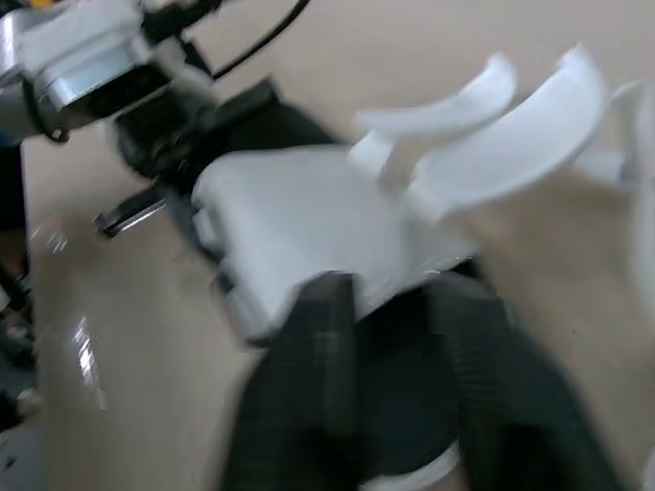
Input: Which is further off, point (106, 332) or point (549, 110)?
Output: Point (106, 332) lies farther out.
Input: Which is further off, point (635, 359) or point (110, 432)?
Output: Point (110, 432) lies farther out.
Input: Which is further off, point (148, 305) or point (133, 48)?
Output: Point (148, 305) lies farther out.
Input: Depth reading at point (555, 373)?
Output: 6.6 centimeters.
